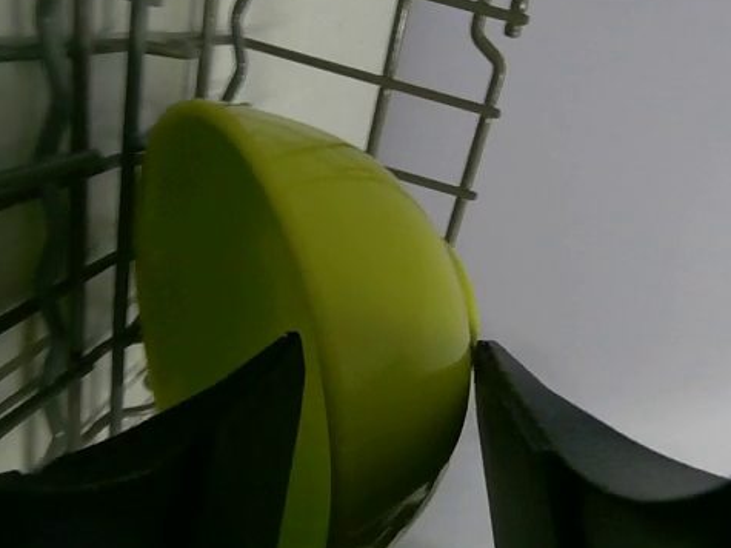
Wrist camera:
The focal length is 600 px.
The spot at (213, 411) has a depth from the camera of 9.9 cm.
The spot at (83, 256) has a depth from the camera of 15.7 cm.
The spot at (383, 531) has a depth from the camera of 12.0 cm.
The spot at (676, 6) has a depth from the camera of 49.9 cm.
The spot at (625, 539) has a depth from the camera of 4.8 cm.
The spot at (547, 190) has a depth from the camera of 59.8 cm.
